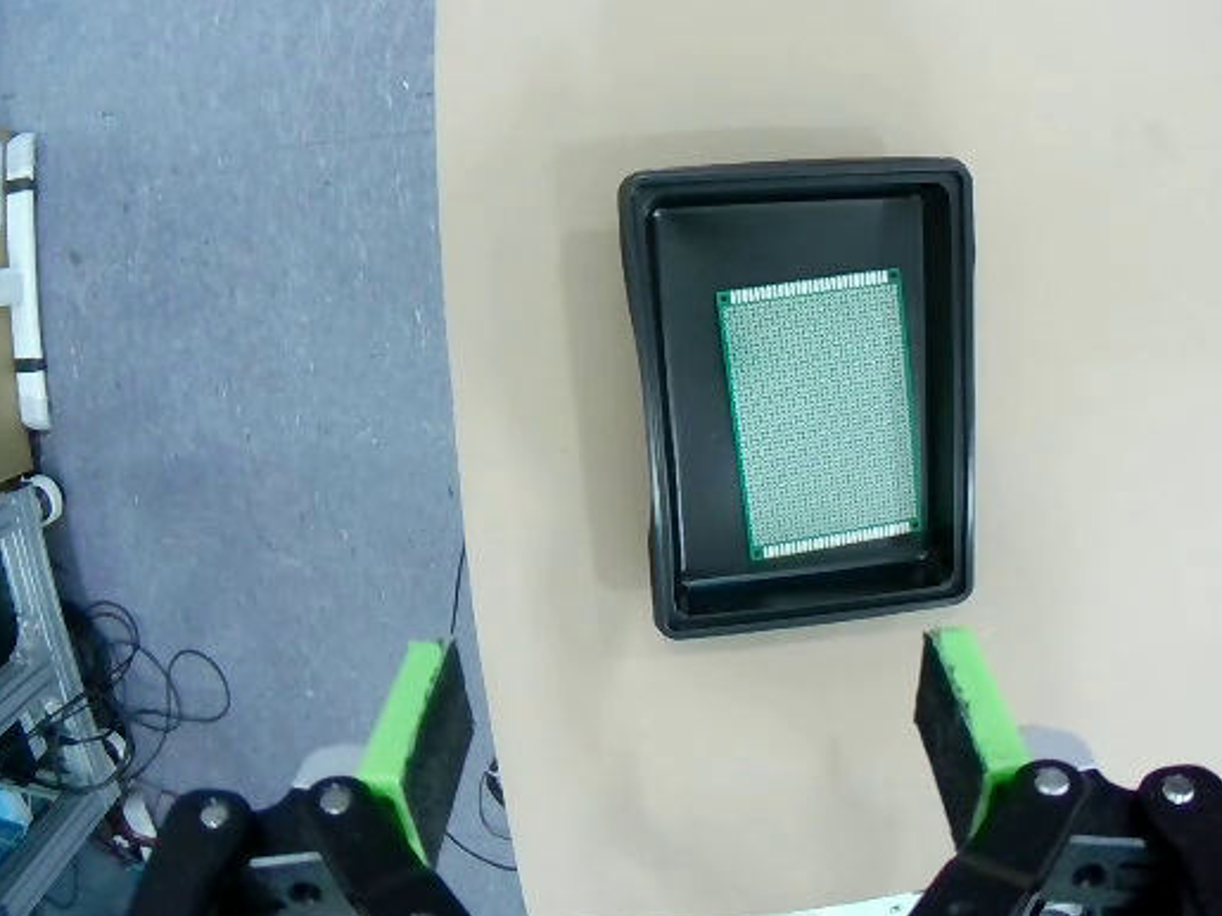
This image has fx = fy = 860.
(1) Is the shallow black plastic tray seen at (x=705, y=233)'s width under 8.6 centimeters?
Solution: nope
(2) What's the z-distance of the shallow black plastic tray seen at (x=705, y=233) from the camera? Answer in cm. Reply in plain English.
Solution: It's roughly 34.2 centimeters from the lens.
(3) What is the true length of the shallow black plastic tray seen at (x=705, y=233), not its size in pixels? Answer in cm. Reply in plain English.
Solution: Estimated 18.8 centimeters.
